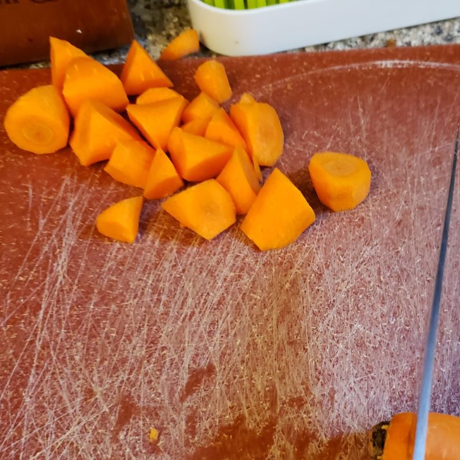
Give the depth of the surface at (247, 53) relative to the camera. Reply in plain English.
47.3 centimetres or so.
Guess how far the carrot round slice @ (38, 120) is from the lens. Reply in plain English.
About 42.9 centimetres from the camera.
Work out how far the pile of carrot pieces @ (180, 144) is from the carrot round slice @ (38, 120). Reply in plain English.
Around 6.5 centimetres, point to point.
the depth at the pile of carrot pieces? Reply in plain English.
Approximately 42.3 centimetres.
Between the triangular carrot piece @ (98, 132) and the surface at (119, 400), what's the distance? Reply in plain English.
Close to 12.1 centimetres.
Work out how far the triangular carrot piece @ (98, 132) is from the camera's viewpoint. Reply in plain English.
Its depth is about 42.5 centimetres.
